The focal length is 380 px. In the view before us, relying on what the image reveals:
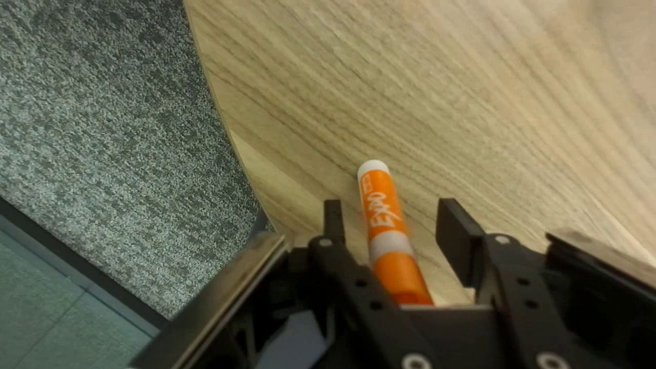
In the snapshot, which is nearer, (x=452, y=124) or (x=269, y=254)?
(x=269, y=254)

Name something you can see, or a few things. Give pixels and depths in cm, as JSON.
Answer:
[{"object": "orange marker", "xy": [382, 204], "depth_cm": 17.1}, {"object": "table", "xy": [461, 127], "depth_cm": 19.8}]

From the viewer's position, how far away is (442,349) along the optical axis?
0.083m

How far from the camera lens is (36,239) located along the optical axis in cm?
104.2

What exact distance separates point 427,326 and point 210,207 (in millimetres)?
1037

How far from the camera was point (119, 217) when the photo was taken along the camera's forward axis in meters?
1.078

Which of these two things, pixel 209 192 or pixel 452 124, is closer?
pixel 452 124

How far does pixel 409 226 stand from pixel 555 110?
3.83 inches

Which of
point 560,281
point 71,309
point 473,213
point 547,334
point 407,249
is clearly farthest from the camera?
point 71,309

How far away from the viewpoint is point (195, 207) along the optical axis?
1.064 m

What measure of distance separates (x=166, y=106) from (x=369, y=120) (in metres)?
0.886

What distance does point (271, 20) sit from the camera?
0.186 metres

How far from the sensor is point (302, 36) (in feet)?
0.616

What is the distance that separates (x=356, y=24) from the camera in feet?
0.605

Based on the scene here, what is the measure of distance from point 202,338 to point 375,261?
0.076 metres

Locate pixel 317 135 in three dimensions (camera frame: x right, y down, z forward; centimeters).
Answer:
(-0.6, -2.7, 20.3)

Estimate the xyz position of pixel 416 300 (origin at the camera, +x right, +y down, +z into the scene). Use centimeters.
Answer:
(2.9, 3.8, 12.4)

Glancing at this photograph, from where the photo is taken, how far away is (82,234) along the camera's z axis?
110.4 cm
